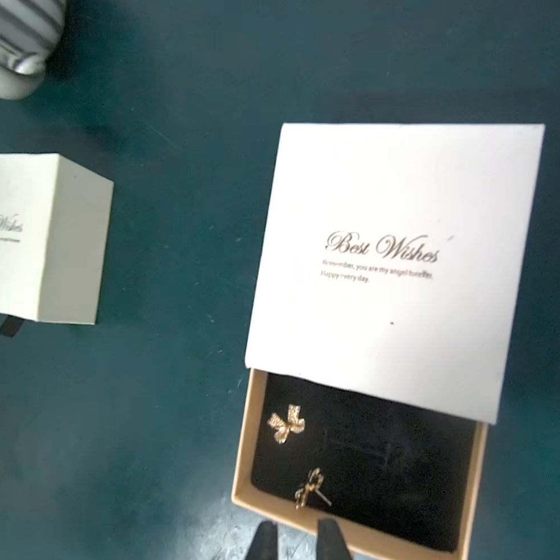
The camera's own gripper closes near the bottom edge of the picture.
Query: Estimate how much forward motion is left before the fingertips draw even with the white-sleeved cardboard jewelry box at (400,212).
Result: Close to 0.08 m.
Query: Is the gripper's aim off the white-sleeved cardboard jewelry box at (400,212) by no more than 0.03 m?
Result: No.
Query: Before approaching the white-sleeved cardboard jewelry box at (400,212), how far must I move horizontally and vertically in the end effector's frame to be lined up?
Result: You'd move 0.04 m to the right and 0.06 m up.
